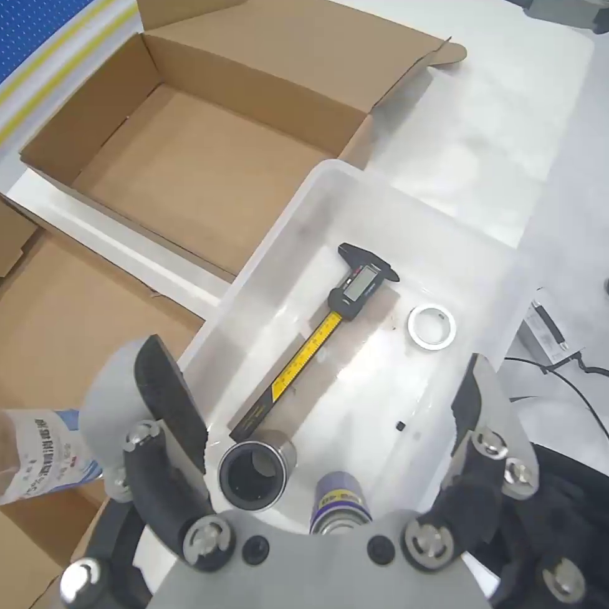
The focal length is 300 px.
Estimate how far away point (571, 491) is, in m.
0.670
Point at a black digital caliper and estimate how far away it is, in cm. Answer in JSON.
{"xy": [325, 334], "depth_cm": 29.9}
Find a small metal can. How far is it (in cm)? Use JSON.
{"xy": [342, 502], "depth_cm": 19.7}
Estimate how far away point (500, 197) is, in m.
0.343
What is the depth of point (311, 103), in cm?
30.9
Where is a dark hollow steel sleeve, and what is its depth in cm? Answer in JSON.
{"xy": [256, 472], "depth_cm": 24.1}
